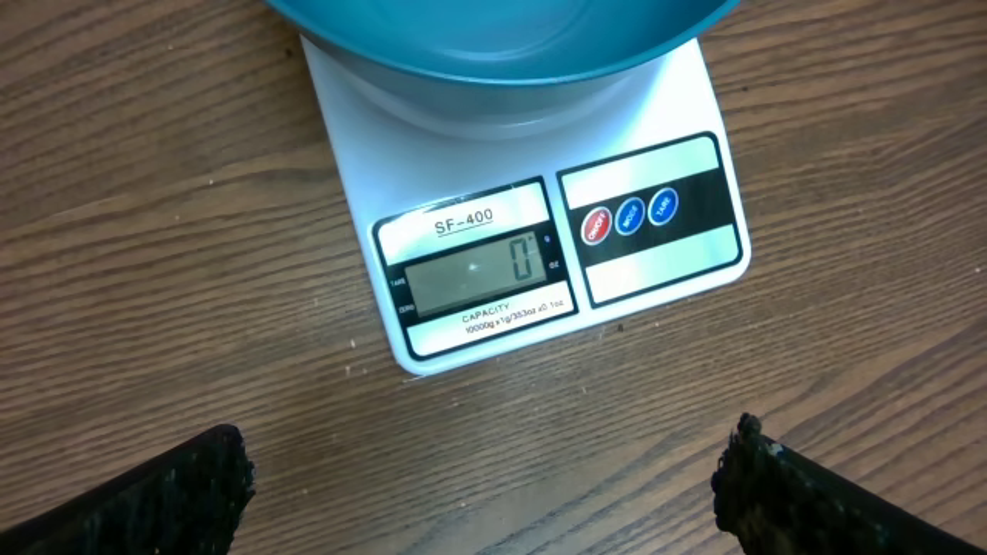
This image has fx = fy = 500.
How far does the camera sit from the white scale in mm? In this image, the depth of the white scale is roughly 196 mm.
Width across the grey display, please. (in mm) Width-wise, the grey display comes in at 20 mm.
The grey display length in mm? The real-world length of the grey display comes to approximately 51 mm.
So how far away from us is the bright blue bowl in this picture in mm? The bright blue bowl appears at a camera distance of 193 mm.
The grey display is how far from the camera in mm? The grey display is at a depth of 195 mm.
